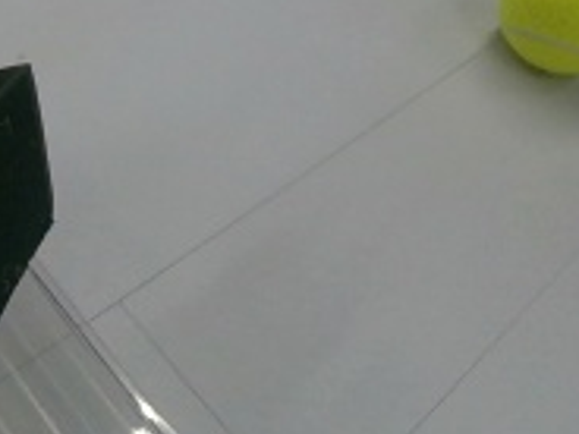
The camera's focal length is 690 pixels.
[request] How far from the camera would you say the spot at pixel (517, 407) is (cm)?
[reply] Roughly 22.0 cm.
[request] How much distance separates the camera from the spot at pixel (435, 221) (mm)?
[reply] Roughly 258 mm.
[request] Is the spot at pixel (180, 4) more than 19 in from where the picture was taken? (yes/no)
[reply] No.
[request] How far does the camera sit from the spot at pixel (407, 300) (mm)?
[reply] Roughly 236 mm.
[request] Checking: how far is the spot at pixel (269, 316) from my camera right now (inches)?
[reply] Roughly 8.9 in.
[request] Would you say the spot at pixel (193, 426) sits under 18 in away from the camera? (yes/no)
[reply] Yes.
